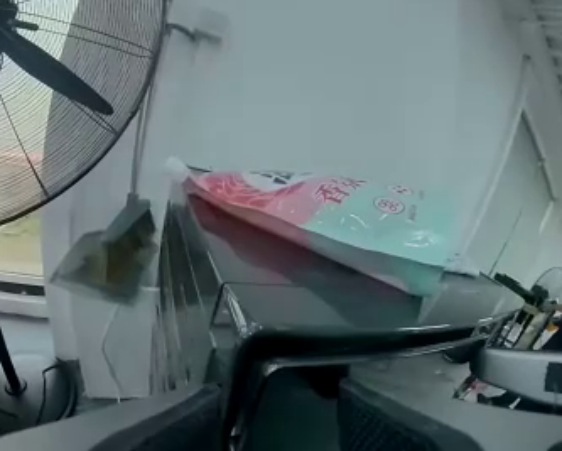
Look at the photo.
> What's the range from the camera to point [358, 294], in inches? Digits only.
5.2
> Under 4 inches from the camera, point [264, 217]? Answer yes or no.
No.
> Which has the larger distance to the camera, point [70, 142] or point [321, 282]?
point [70, 142]
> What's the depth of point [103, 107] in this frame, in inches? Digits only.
18.2
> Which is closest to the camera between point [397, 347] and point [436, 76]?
point [397, 347]
